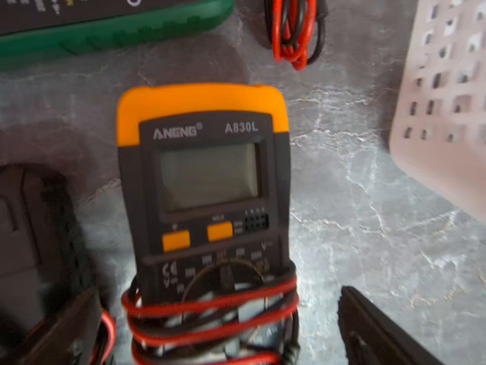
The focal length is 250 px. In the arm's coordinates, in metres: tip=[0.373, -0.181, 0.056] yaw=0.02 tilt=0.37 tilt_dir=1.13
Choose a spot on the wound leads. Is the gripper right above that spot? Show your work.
Wound leads: pixel (217, 329)
Spot straight below the gripper: (217, 300)
Error right in the image ≈ -0.001 m
Error up in the image ≈ -0.006 m
Image right, in the arm's axes = (cos(yaw), sin(yaw)) = (cos(0.02), sin(0.02)) = (1.000, 0.020)
Image up, in the arm's axes = (-sin(yaw), cos(yaw)) = (-0.020, 1.000)
Move = error right × image right + error up × image up = -0.001 × (1.000, 0.020) + (-0.006) × (-0.020, 1.000) = (-0.001, -0.006) m
New position = tip + move = (0.373, -0.181) + (-0.001, -0.006) = (0.372, -0.187) m
Distance to move = √((-0.001)² + (-0.006)²) = 0.006 m
Lined up (within 0.02 m)? 0.006 < 0.02, so yes
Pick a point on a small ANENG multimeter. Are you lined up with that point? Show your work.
Small ANENG multimeter: pixel (202, 170)
Spot straight below the gripper: (217, 300)
Error right in the image ≈ -0.004 m
Error up in the image ≈ 0.046 m
Image right, in the arm's axes = (cos(yaw), sin(yaw)) = (cos(0.02), sin(0.02)) = (1.000, 0.020)
Image up, in the arm's axes = (-sin(yaw), cos(yaw)) = (-0.020, 1.000)
Move = error right × image right + error up × image up = -0.004 × (1.000, 0.020) + 0.046 × (-0.020, 1.000) = (-0.005, 0.046) m
New position = tip + move = (0.373, -0.181) + (-0.005, 0.046) = (0.368, -0.135) m
Distance to move = √((-0.005)² + 0.046²) = 0.046 m
Lined up (within 0.02 m)? 0.046 ≥ 0.02, so no
